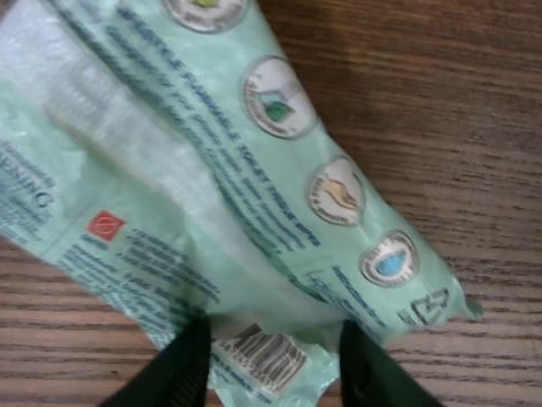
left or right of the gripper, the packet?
left
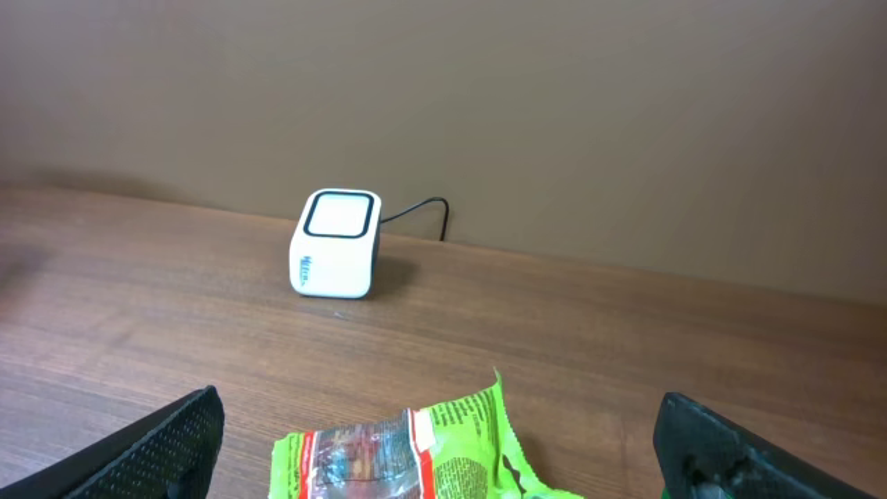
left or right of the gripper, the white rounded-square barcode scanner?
left
